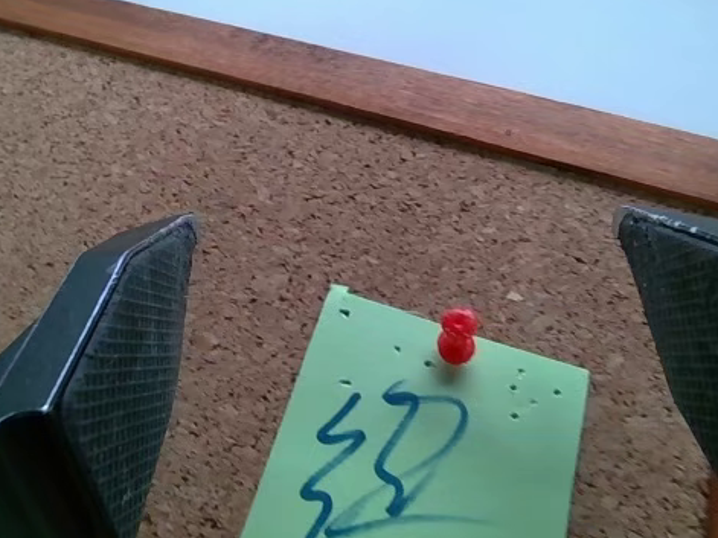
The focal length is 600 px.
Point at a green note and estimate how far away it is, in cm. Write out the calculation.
Location: (430, 454)
Endpoints: (280, 425), (568, 522)
Apparent size = sqrt((568 - 280)^2 + (522 - 425)^2) = 304 px
Actual size ≈ 5.3 cm
Depth = focal length * actual size / apparent size = 600 * 5.3 / 304 = 10.5 cm
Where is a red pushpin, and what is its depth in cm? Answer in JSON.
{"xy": [455, 336], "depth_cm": 11.2}
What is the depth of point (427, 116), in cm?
14.7
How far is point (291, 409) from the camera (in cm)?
11.5
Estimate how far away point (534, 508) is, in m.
0.104
